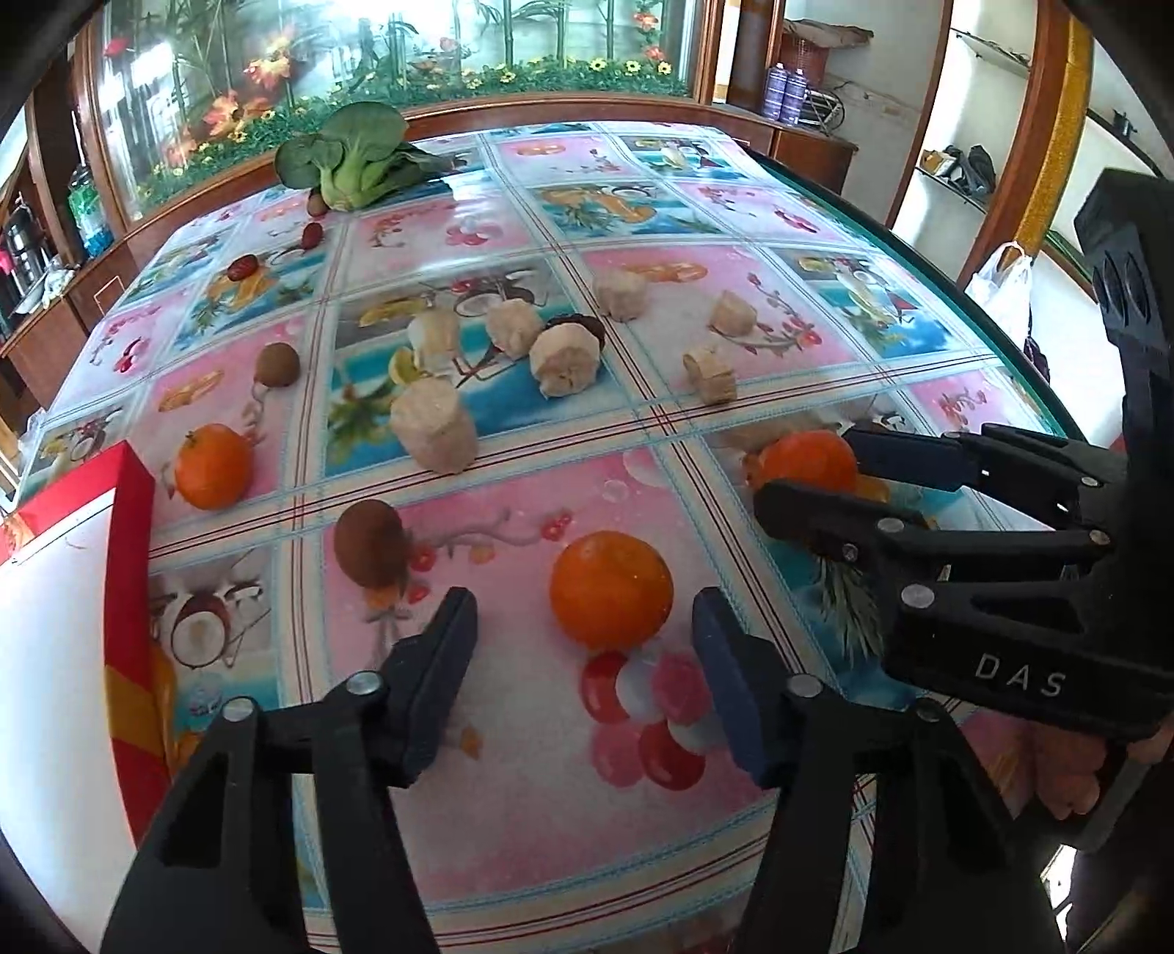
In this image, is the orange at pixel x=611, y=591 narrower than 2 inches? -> yes
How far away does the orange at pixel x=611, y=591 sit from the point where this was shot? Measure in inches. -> 4.1
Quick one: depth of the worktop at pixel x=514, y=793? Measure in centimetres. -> 9.6
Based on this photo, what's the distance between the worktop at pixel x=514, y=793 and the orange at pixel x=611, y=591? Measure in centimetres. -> 6.1
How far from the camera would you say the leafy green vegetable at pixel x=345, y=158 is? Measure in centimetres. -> 27.1
